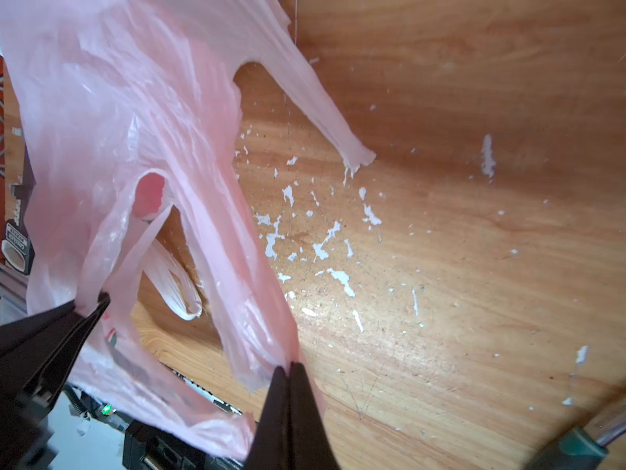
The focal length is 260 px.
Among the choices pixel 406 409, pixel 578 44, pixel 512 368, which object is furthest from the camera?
pixel 406 409

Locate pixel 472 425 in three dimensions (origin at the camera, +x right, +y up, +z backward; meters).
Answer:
(0.125, -0.141, -0.224)

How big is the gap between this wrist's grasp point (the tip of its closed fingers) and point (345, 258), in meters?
0.15

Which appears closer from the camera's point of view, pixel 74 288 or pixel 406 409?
pixel 74 288

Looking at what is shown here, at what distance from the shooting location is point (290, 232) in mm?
259

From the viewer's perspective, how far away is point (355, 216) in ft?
0.78

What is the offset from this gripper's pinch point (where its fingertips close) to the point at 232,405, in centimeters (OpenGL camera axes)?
(-8.8, -13.7, -21.0)

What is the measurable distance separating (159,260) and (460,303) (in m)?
0.31

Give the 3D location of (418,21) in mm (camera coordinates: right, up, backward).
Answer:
(80, 154, -207)

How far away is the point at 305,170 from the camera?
0.25m

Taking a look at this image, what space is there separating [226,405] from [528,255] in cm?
32.9

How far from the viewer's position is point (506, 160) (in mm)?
200

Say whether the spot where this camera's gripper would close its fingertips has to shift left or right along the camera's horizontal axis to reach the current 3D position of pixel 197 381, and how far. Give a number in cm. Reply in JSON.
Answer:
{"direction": "left", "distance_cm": 13.8}

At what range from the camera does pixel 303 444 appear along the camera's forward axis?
2.46 inches

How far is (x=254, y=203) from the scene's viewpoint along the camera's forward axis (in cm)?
26.9

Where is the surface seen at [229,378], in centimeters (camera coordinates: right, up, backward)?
(-9.9, -15.5, -30.3)

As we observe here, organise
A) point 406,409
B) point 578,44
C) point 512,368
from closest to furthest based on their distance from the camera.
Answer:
1. point 578,44
2. point 512,368
3. point 406,409

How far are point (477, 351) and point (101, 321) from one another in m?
0.31

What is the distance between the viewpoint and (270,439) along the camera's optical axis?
0.06m

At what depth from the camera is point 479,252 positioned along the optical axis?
0.691 feet

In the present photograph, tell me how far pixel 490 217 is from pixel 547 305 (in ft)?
0.22

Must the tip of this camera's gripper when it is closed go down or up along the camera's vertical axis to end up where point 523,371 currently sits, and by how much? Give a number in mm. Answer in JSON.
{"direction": "down", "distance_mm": 44}

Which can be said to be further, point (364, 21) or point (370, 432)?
point (370, 432)

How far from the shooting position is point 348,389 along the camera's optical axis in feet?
0.84

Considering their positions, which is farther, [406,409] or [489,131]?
[406,409]

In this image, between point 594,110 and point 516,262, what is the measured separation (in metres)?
0.10
